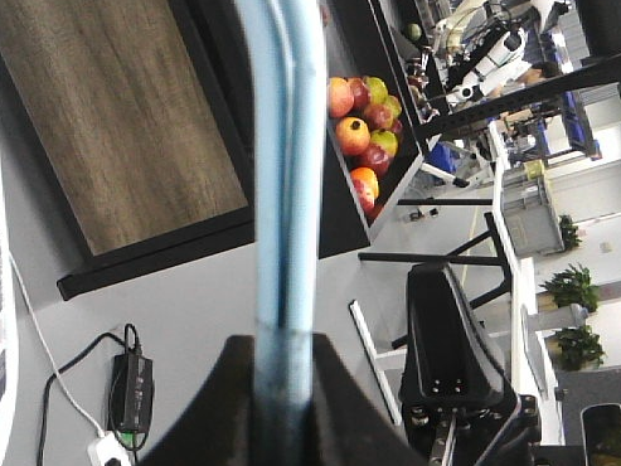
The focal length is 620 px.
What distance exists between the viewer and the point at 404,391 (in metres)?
0.453

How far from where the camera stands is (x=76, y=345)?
1.414 m

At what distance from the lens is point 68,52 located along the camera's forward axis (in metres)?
1.201

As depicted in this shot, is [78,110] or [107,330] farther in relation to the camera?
[107,330]

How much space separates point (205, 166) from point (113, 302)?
1.825 ft

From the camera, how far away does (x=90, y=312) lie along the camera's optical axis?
1.475m

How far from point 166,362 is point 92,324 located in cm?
30.5

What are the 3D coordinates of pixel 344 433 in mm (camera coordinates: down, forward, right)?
(25, 79, 4)

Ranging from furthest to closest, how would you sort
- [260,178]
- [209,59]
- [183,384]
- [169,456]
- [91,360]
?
[183,384] → [91,360] → [209,59] → [260,178] → [169,456]

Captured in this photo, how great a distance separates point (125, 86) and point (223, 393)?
3.917 feet

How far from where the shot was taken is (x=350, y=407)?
0.086 m

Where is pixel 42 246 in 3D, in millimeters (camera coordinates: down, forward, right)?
(30, 1374, -601)

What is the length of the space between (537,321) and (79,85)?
1.972m

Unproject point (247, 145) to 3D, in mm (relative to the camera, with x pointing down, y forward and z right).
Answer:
(-160, 1129, -115)

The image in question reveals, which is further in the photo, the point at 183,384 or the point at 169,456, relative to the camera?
the point at 183,384

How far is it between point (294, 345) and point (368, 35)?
5.046 ft

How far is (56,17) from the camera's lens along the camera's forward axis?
1179 mm

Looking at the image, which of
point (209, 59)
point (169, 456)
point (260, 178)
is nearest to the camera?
point (169, 456)

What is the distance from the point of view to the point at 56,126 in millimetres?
1278

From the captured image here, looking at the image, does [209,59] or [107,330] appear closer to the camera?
[209,59]

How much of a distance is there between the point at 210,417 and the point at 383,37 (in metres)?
1.573

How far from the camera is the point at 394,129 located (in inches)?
58.91

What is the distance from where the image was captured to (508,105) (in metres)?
1.556
